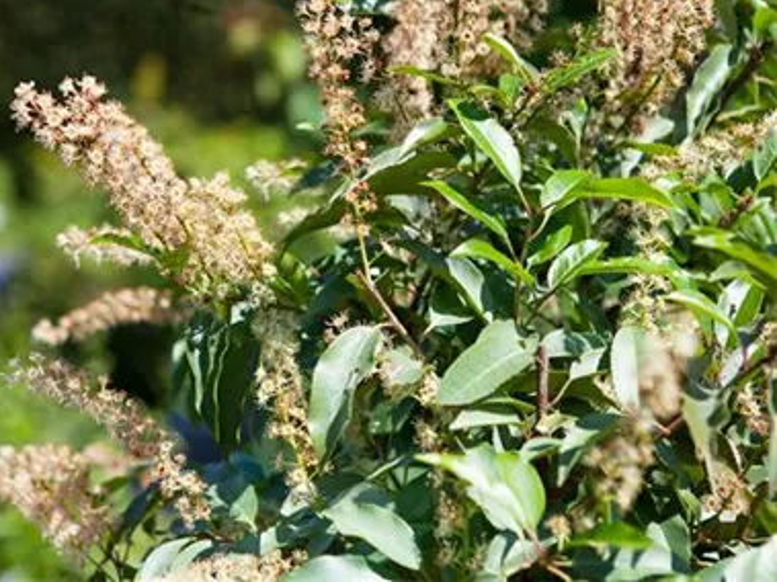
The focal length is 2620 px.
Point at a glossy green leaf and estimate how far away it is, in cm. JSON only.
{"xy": [339, 384], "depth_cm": 114.9}
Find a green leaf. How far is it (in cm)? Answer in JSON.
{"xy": [222, 373], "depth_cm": 124.9}
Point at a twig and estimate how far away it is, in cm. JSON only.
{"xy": [390, 314], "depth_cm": 118.7}
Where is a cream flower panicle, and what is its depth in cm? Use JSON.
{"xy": [150, 189], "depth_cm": 115.1}
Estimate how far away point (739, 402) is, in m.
1.139
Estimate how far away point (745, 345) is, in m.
1.164
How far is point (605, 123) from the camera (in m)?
1.293
